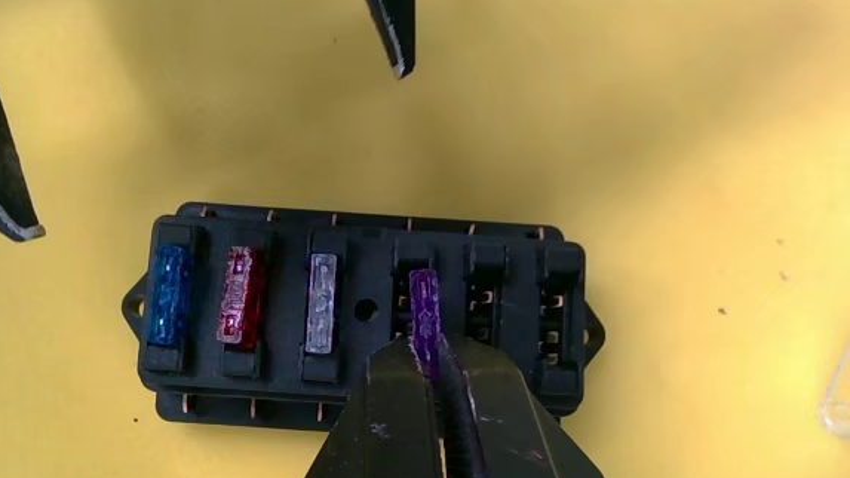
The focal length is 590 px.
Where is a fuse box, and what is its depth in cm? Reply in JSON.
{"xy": [258, 312], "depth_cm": 12.2}
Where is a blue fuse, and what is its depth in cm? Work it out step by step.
Position in the image: (169, 306)
Endpoints: (165, 346), (173, 244)
Size in the image = √((173 - 165)² + (346 - 244)²) = 102 px
True size ≈ 2.1 cm
Distance = focal length × true size / size in the image = 590 × 2.1 / 102 = 12.1 cm
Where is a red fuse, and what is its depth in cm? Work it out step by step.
Position in the image: (245, 282)
Endpoints: (237, 347), (250, 248)
Size in the image = √((250 - 237)² + (347 - 248)²) = 100 px
True size ≈ 2.0 cm
Distance = focal length × true size / size in the image = 590 × 2.0 / 100 = 11.8 cm
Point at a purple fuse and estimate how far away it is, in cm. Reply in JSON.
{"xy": [423, 282], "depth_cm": 11.4}
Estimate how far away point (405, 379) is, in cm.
7.8
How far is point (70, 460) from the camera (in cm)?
13.7
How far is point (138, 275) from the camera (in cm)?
14.6
